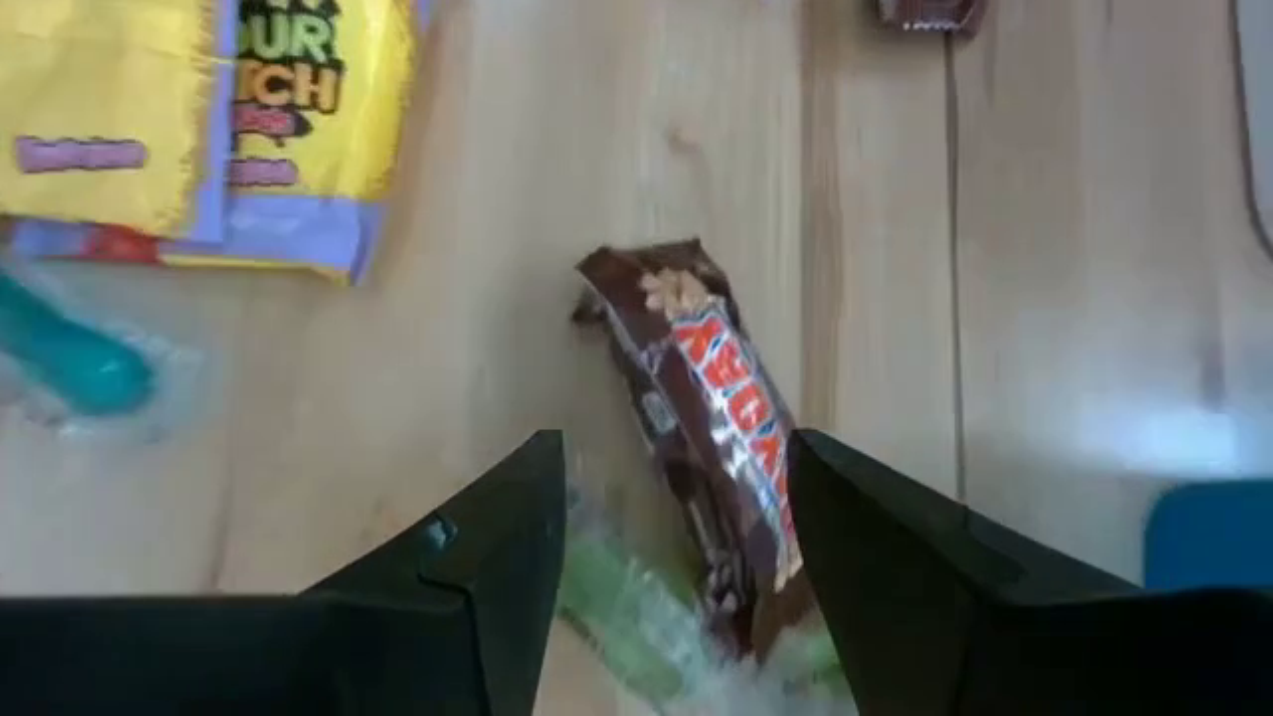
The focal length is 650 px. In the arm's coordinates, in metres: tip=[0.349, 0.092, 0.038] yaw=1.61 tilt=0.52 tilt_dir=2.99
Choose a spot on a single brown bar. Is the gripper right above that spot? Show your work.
Single brown bar: pixel (721, 454)
Where the gripper would land: (665, 461)
Offset right in the image ≈ 0.011 m
Offset up in the image ≈ 0.002 m
Image right, in the arm's axes = (cos(yaw), sin(yaw)) = (cos(1.61), sin(1.61)) = (-0.039, 0.999)
Image up, in the arm's axes = (-sin(yaw), cos(yaw)) = (-0.999, -0.039)
Move = offset right × image right + offset up × image up = 0.011 × (-0.039, 0.999) + 0.002 × (-0.999, -0.039) = (-0.002, 0.011) m
Target = tip + move = (0.349, 0.092) + (-0.002, 0.011) = (0.347, 0.103) m
Length of the move = √((-0.002)² + 0.011²) = 0.011 m
Lined up (within 0.02 m)? 0.011 < 0.02, so yes
